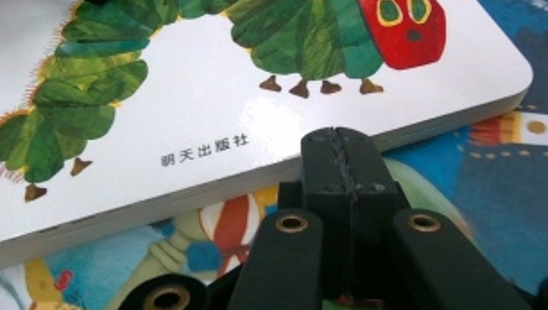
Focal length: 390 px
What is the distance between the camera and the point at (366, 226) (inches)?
2.9 in
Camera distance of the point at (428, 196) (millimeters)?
104 mm
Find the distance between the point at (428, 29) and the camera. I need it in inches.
4.2 in
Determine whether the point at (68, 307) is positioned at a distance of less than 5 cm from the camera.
no
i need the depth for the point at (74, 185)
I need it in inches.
3.9 in
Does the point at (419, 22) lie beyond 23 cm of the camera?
no
